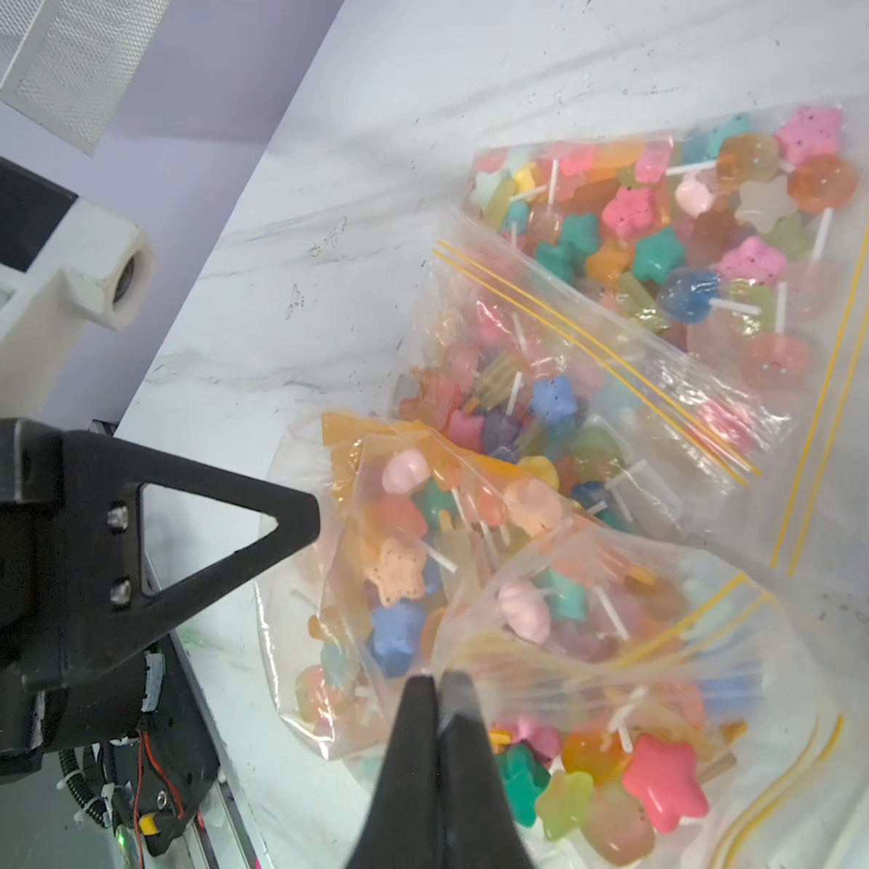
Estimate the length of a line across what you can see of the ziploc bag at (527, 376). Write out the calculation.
Real size ~ 18.7 cm
Opposite edges: (420, 309), (724, 499)
Size in the image = sqrt((724 - 420)**2 + (499 - 309)**2) = 358 px
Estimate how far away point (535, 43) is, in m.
0.311
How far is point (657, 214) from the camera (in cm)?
21.5
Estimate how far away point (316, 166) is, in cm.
42.4
